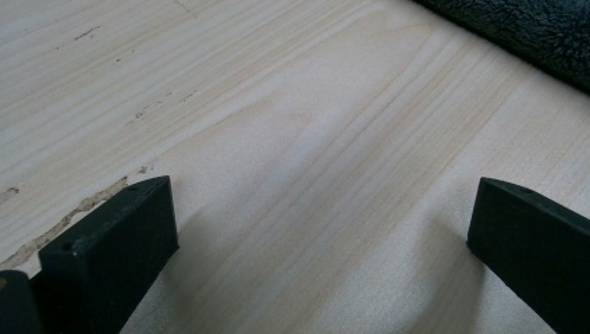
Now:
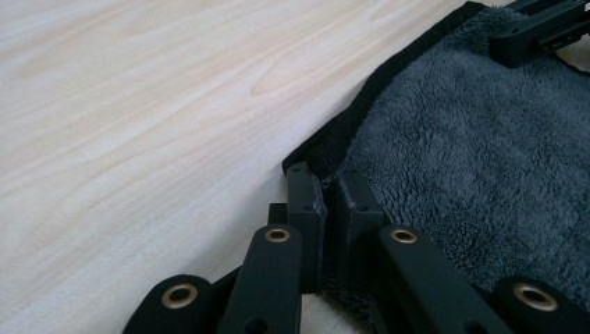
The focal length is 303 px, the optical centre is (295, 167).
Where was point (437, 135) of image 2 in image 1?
out of view
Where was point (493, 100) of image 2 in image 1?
out of view
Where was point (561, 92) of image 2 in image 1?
out of view
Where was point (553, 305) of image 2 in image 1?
on the gripper
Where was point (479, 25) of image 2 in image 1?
out of view
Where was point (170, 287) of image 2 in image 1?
on the gripper
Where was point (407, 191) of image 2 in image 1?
out of view
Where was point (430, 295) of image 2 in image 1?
on the gripper
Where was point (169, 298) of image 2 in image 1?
on the gripper
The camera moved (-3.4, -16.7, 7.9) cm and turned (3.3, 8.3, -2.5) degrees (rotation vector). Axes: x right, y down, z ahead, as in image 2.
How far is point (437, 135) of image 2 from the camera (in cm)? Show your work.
In image 1: out of view, so can't triangulate
Estimated depth ≈ 12.3 cm
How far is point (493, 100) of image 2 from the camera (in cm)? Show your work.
In image 1: out of view, so can't triangulate
Estimated depth ≈ 15.0 cm
